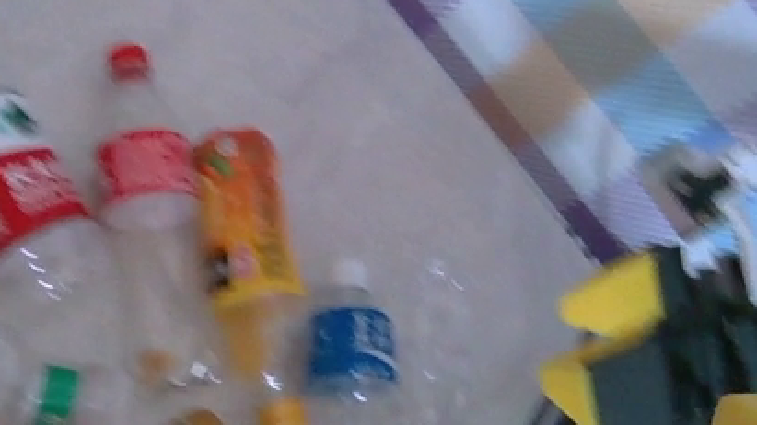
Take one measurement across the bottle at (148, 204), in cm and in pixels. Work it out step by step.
Physical size: about 23.3 cm
Edges: (130, 45), (169, 383)
Size in the image = sqrt((169 - 130)^2 + (383 - 45)^2) = 340 px
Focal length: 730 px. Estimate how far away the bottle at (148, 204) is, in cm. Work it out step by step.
Distance from the camera = focal length * physical size / size in the image = 730 * 23.3 / 340 = 50.0 cm
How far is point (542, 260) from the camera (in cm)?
71.8
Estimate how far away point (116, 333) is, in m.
0.44
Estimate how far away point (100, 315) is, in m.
0.45
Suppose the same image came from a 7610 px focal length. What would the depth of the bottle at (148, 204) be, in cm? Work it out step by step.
Distance from the camera = focal length * physical size / size in the image = 7610 * 23.3 / 340 = 521.5 cm
